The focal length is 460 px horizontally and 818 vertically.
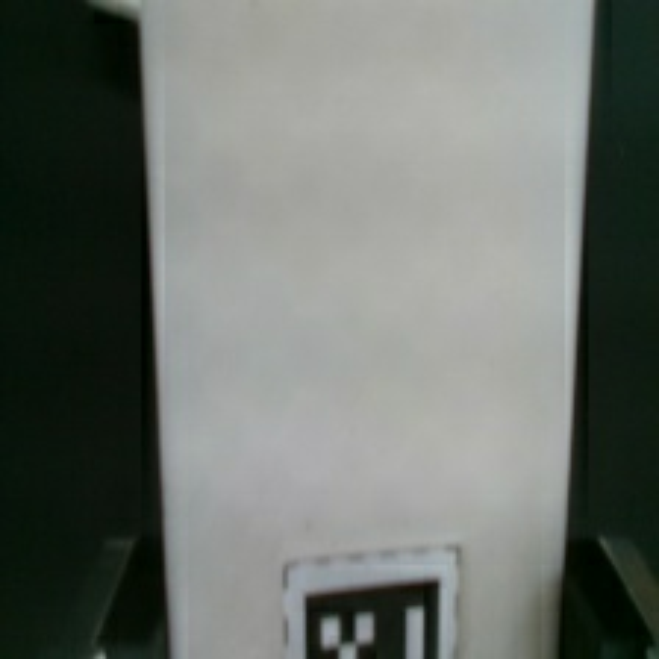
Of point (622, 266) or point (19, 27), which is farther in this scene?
point (622, 266)

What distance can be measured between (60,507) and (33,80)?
0.110 meters

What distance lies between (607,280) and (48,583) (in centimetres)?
29.8

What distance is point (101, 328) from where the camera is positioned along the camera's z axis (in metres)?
0.216

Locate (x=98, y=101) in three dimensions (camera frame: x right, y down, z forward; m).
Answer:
(-0.104, -0.055, 0.206)

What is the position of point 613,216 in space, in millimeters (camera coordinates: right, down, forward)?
(148, -32, 247)

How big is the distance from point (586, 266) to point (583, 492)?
72mm

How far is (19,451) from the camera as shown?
217 millimetres

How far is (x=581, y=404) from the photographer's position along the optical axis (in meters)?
0.256

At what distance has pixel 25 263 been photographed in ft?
0.683

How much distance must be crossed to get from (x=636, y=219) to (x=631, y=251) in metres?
0.010

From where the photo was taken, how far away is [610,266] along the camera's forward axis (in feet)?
0.820

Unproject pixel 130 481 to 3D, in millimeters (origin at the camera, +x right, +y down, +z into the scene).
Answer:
(-98, 43, 225)

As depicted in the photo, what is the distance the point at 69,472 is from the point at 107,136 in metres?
0.091

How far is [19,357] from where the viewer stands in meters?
0.212

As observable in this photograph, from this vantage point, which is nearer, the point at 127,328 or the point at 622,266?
the point at 127,328

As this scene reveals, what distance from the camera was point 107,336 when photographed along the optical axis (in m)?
0.217

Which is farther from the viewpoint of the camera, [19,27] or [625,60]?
[625,60]

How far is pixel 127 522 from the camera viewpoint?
227 millimetres

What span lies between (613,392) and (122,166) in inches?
10.31

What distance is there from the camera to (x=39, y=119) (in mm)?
203
